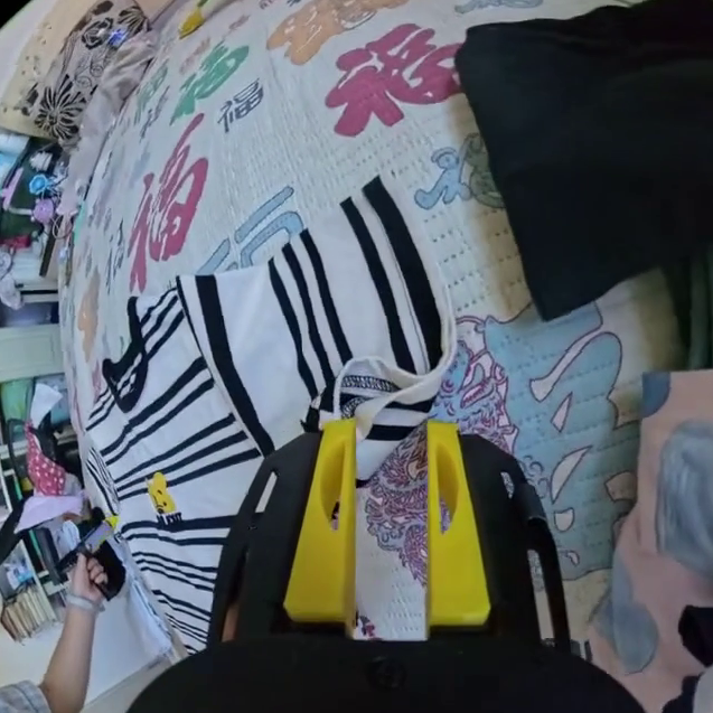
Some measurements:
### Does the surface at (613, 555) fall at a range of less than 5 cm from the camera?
No.

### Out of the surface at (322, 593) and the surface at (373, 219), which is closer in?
The surface at (322, 593), it seems.

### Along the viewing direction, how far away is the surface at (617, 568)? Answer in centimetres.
Estimated at 9 cm.

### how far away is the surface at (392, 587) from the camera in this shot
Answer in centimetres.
Somewhere near 16 cm.

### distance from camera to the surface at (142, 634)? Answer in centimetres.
49 cm, roughly.

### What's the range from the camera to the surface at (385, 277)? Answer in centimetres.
I'd say 16 cm.

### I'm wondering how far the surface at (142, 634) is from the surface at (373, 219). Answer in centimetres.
Best guess: 99 cm.

